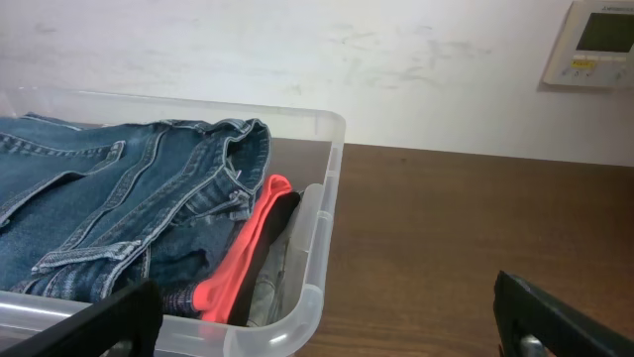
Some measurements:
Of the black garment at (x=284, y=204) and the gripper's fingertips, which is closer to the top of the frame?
the black garment at (x=284, y=204)
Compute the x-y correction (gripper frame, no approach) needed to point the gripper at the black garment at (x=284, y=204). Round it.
left 3 cm / down 8 cm
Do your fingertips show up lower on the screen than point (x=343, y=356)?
no
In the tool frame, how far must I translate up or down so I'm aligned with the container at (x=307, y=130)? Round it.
down 3 cm
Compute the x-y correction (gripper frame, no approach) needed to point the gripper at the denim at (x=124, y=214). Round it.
left 13 cm / down 4 cm
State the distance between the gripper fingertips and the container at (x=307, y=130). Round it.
28 cm
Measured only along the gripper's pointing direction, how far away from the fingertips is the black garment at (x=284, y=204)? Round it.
20 cm
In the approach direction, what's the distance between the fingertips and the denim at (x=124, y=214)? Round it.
11 cm
